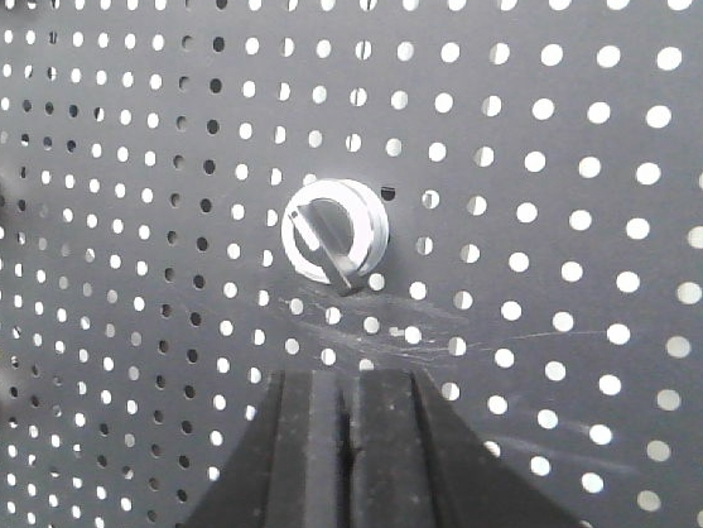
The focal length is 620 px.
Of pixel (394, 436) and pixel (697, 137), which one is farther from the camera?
Pixel (697, 137) lies farther out.
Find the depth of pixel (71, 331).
Depth: 0.302 metres.
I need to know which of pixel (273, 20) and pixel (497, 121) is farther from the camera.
It's pixel (273, 20).
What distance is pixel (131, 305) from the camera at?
That's 0.282 metres.
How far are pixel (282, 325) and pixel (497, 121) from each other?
Roughly 0.113 metres in a straight line.
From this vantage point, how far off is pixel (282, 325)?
Roughly 0.248 metres.
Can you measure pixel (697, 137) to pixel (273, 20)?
Somewhere around 0.148 metres.
